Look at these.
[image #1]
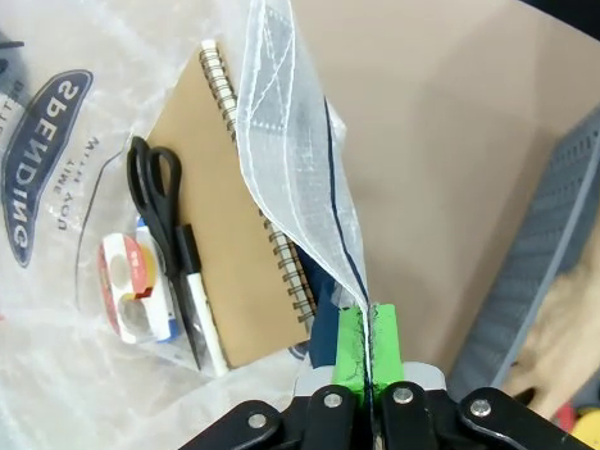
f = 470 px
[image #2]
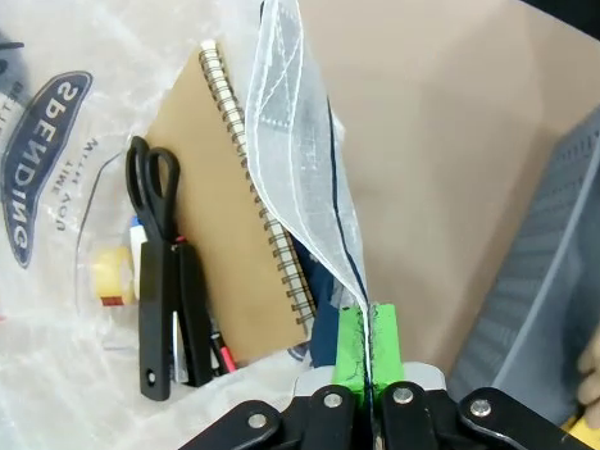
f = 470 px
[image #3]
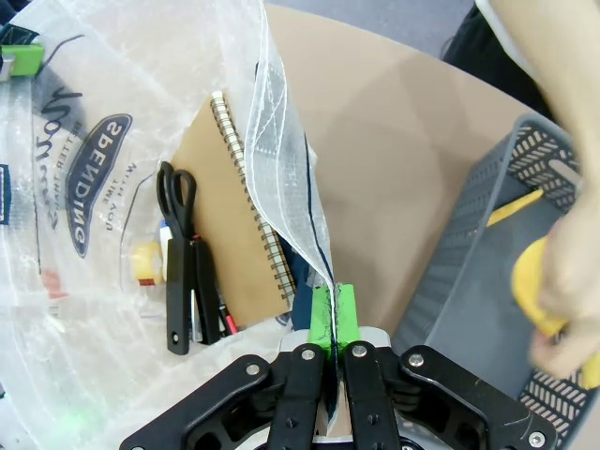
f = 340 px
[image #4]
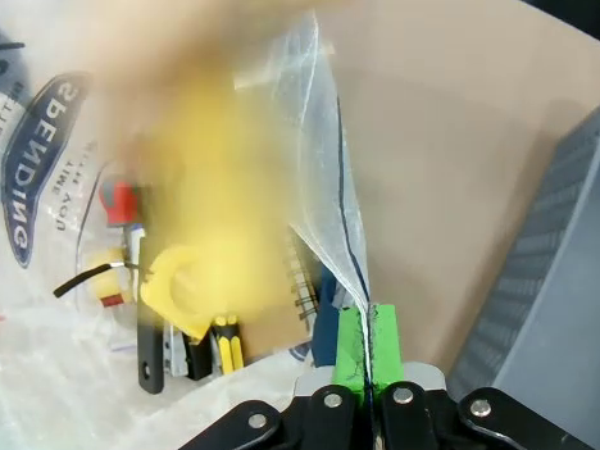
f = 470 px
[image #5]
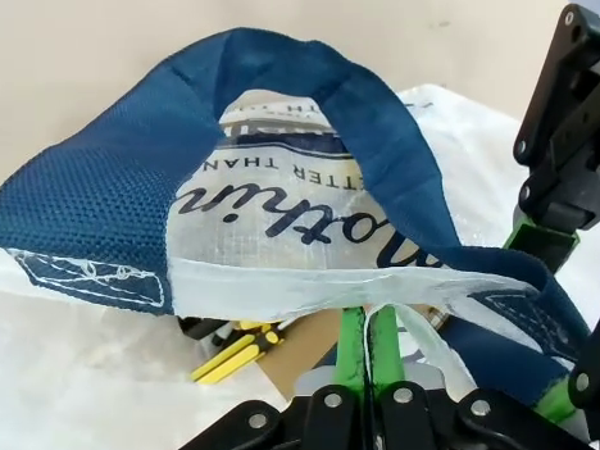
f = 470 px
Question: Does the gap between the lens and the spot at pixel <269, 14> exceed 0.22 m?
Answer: yep

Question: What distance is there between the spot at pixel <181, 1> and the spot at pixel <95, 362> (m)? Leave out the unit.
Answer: 0.289

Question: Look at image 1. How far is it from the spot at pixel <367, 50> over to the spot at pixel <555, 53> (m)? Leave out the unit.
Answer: 0.187

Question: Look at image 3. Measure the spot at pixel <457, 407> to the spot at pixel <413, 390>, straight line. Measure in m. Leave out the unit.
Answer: 0.015

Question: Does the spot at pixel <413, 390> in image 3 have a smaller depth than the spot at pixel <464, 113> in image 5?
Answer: yep

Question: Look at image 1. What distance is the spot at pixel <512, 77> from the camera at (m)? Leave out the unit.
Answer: 0.385

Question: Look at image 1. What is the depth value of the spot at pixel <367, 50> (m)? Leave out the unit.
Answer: 0.406

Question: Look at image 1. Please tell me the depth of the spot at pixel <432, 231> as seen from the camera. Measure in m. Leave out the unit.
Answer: 0.371

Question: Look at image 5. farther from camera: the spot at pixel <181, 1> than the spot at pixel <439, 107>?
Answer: nope

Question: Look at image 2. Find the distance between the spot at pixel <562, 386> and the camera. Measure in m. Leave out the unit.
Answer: 0.326

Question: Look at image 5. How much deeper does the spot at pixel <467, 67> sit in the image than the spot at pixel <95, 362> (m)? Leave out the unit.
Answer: 0.078

